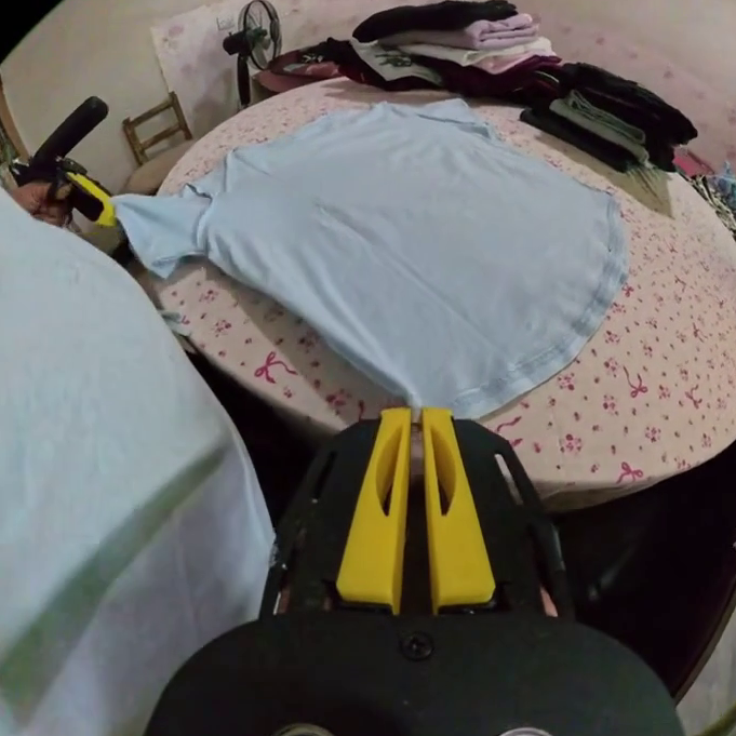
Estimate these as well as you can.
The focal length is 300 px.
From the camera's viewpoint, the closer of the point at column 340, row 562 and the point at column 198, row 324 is the point at column 340, row 562.
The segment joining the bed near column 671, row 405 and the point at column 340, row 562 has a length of thirty centimetres.
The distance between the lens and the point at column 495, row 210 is twenty-nine centimetres.
